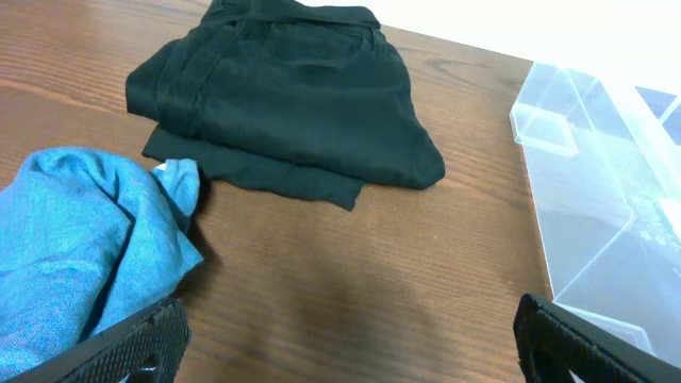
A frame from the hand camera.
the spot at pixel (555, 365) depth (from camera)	8 cm
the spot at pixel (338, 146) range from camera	28 cm
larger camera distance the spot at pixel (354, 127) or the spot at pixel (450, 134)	the spot at pixel (450, 134)
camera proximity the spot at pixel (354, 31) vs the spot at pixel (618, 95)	the spot at pixel (618, 95)
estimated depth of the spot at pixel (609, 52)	55 cm
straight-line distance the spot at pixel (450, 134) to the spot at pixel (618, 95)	17 cm
